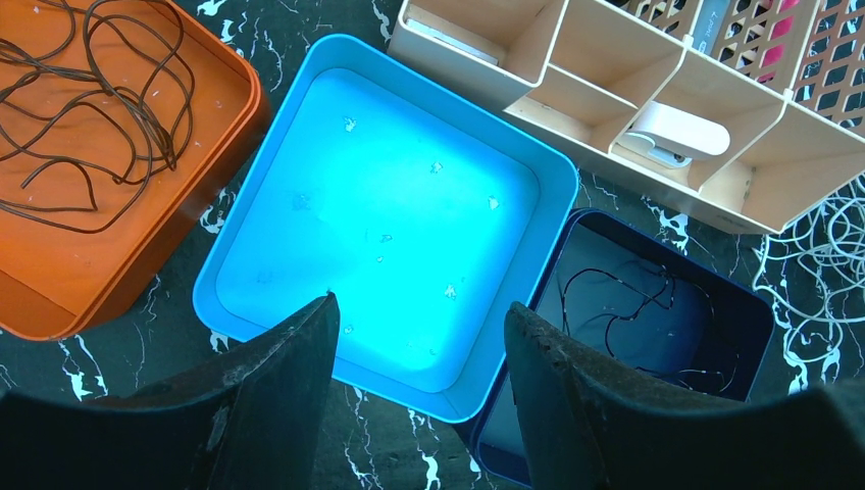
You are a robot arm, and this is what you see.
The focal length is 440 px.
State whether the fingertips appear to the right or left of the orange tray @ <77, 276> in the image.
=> right
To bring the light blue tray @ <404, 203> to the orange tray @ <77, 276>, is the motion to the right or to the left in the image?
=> left
